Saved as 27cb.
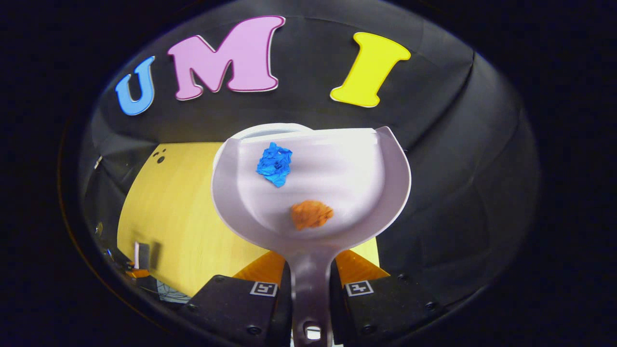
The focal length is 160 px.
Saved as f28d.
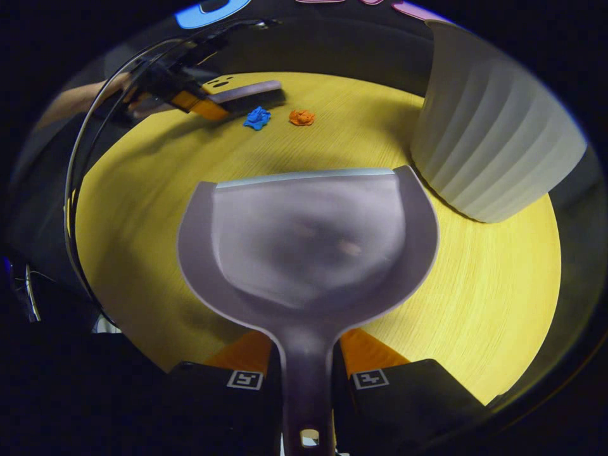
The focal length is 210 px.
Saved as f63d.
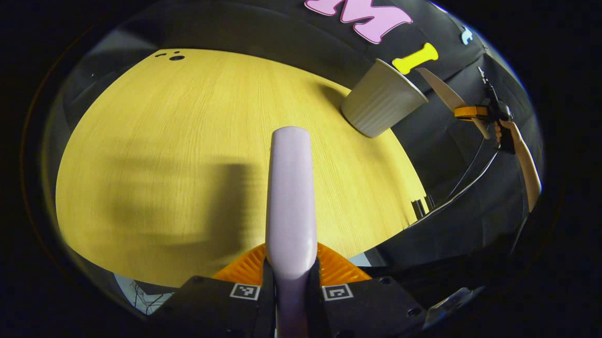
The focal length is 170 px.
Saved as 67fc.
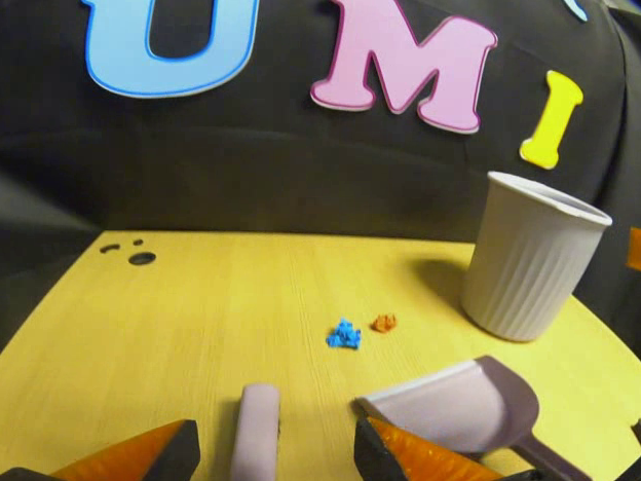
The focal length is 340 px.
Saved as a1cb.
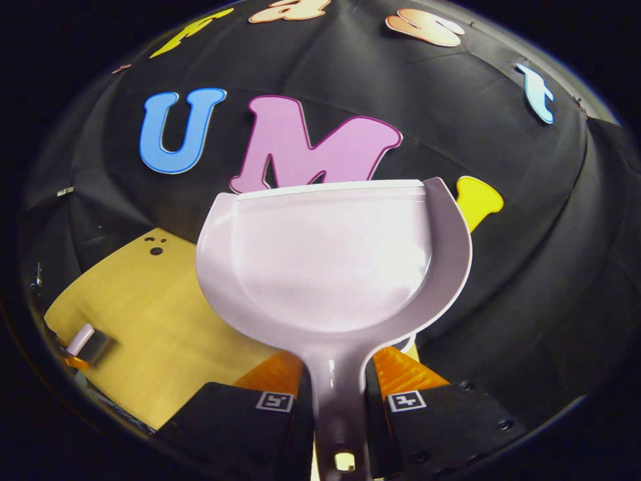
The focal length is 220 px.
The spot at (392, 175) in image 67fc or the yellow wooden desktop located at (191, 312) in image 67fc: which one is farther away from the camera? the spot at (392, 175) in image 67fc
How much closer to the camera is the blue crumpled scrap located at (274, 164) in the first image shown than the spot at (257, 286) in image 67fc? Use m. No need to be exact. 0.34 m
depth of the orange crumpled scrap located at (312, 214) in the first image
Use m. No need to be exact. 0.15 m
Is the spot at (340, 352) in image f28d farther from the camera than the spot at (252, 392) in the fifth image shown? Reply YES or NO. YES
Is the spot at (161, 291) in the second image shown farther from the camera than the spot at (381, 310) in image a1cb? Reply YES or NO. YES
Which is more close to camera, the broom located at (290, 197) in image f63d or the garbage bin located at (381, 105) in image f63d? the broom
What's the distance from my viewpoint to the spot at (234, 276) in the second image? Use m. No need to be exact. 0.16 m
